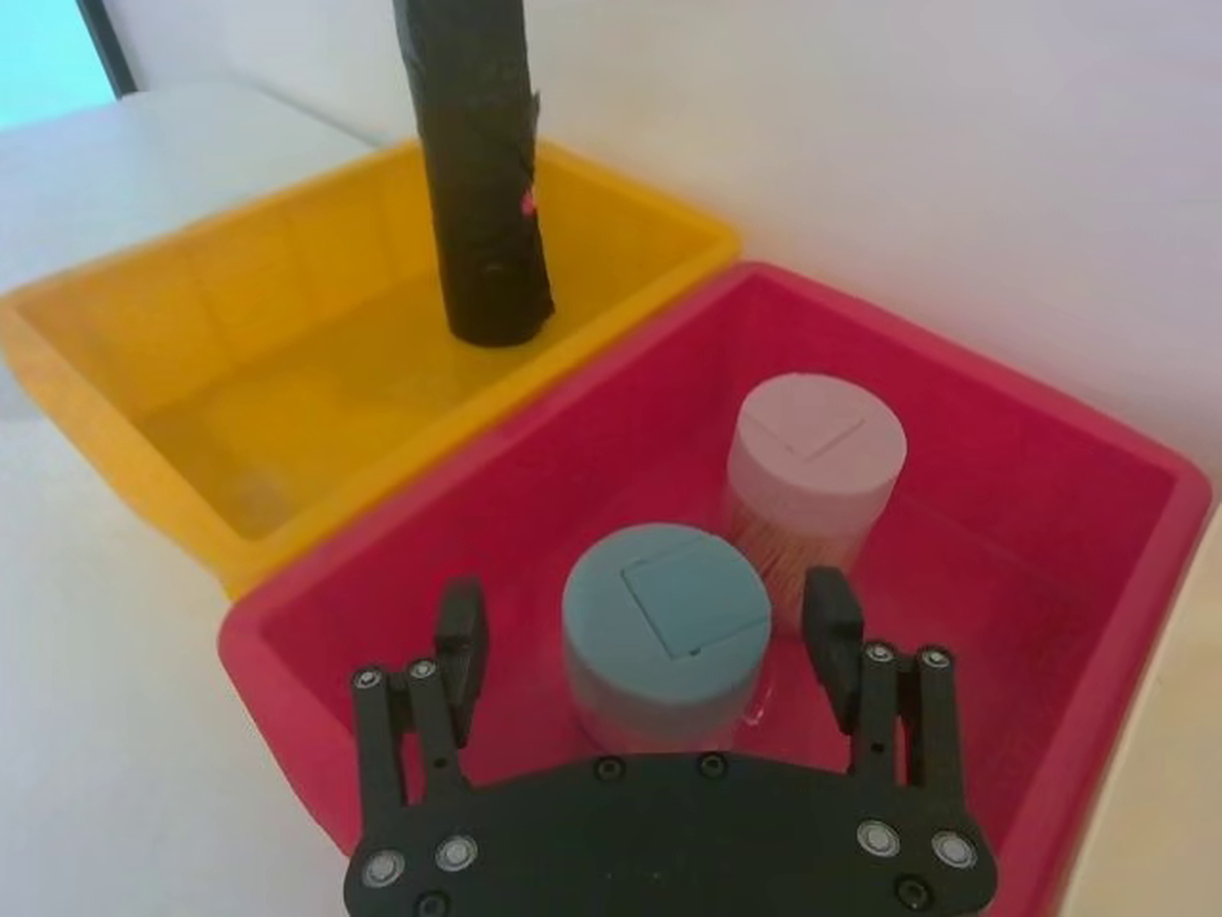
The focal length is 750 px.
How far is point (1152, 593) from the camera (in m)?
0.195
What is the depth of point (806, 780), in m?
0.112
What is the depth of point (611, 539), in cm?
18.7
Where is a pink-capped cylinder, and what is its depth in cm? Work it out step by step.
Pixel: (821, 447)
Endpoints: (727, 465), (866, 534)
Size in pixels = √((866 − 727)² + (534 − 465)²) = 155 px
Real size ≈ 4.5 cm
Depth = focal length × real size ÷ size in pixels = 750 × 4.5 ÷ 155 = 21.8 cm
